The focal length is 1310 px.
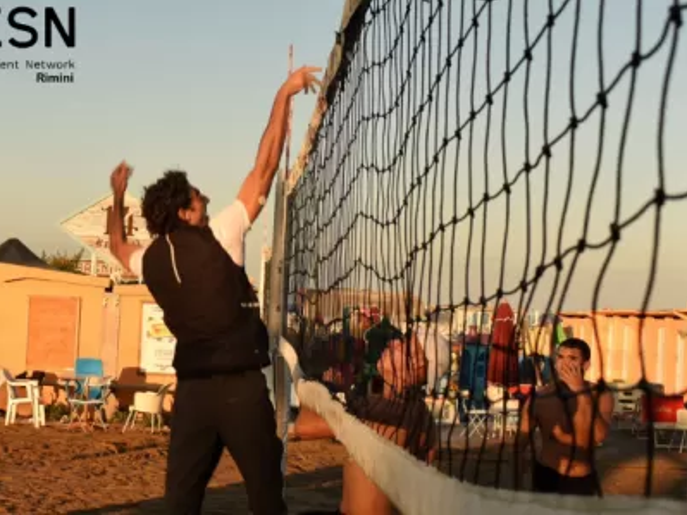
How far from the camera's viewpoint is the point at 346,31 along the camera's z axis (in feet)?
16.2

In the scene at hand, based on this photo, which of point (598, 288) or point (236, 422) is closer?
point (598, 288)

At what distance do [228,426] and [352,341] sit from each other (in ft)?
10.1

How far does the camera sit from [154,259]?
3.39 m

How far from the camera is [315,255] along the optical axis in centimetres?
647

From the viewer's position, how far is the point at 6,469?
939 centimetres

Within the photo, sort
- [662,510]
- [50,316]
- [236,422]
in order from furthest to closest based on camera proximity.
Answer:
1. [50,316]
2. [236,422]
3. [662,510]

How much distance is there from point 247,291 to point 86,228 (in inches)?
484

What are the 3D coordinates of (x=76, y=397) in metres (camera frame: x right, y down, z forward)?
(-2.62, 1.37, 12.95)

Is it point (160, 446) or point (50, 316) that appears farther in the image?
point (50, 316)

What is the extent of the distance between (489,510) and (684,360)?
1567cm

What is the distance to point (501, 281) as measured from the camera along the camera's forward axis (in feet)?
9.03

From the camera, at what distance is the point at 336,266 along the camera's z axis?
19.5ft

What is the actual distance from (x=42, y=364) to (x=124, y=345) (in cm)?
86

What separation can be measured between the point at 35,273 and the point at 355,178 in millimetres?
8663

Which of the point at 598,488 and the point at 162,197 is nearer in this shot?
the point at 598,488

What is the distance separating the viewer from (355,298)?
5758mm

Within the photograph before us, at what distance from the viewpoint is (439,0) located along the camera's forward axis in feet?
11.8

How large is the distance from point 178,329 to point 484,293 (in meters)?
0.89

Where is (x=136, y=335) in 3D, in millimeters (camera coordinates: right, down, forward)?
(-2106, 790, 13449)

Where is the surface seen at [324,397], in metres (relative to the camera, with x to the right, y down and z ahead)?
(-0.06, 0.44, 4.16)

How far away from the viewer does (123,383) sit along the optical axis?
43.3ft

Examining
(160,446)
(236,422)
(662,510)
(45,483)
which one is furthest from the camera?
(160,446)
